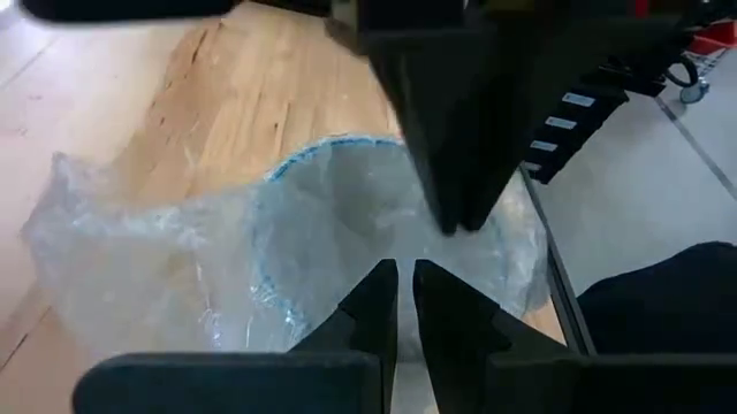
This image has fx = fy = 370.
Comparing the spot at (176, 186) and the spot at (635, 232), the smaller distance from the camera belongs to the spot at (176, 186).
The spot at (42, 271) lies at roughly 192 millimeters from the camera.
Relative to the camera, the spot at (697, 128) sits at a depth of 2079 millimeters.
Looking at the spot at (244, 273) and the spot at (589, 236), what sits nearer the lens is the spot at (244, 273).
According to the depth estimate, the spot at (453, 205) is 128 millimeters from the camera.
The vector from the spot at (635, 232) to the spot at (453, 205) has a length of 1695 millimeters.
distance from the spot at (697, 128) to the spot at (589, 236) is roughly 1345 millimeters
